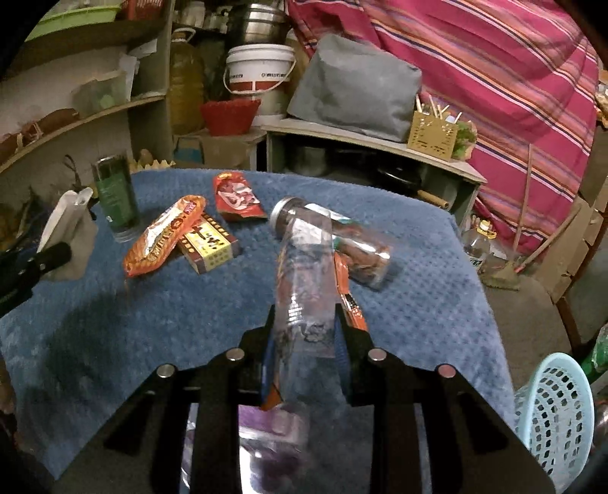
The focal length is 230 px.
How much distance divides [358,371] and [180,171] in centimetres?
51.1

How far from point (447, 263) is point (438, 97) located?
941 millimetres

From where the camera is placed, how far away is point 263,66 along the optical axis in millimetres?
710

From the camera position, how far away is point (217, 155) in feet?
2.253

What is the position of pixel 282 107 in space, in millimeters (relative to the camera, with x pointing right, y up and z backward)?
(-98, 613, -874)

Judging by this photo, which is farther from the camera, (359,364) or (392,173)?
(392,173)

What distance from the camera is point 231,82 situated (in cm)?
77.7

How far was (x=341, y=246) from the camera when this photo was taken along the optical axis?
0.788 feet

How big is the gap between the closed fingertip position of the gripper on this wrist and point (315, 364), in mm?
76

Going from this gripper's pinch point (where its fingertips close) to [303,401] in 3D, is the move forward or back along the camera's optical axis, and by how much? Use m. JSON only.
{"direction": "forward", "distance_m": 0.020}

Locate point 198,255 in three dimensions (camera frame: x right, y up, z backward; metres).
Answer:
(-0.118, -0.007, -0.241)

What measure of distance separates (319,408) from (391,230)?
26.5 cm

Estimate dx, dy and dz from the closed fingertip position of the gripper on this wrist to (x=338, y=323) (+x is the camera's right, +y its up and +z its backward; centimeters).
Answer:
(1.4, 0.3, 2.6)

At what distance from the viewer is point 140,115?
63.1 centimetres

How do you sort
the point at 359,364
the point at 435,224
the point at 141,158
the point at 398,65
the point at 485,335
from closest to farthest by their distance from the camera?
1. the point at 359,364
2. the point at 485,335
3. the point at 435,224
4. the point at 398,65
5. the point at 141,158

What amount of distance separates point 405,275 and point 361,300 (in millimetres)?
72

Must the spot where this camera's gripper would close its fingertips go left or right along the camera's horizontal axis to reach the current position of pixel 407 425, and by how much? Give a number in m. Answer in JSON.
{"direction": "right", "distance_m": 0.025}

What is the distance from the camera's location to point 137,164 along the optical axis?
703 mm

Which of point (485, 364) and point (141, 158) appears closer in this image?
point (485, 364)

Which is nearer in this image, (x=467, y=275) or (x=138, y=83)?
(x=467, y=275)

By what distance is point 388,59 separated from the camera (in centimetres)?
54.4

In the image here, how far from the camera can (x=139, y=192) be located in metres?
0.376

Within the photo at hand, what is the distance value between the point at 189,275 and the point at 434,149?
0.747m

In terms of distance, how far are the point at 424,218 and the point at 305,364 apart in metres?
0.315

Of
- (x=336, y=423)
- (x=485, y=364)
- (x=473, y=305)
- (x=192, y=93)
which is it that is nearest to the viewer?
(x=336, y=423)

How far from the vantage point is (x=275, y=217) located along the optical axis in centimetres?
27.9

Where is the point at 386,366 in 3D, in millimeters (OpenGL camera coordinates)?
(27, -39, -69)
